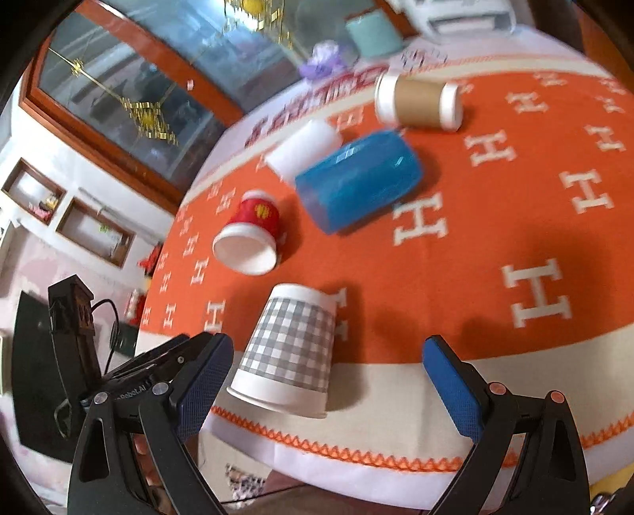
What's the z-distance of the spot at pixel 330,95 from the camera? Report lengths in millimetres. Roughly 423 millimetres.
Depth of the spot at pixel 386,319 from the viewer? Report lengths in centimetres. 18.1 centimetres, roughly.
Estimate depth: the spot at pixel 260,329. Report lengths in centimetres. I'd say 16.4 centimetres.
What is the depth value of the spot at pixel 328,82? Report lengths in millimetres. 473 millimetres.
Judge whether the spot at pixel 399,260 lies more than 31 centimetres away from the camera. No
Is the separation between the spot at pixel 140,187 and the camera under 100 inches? Yes
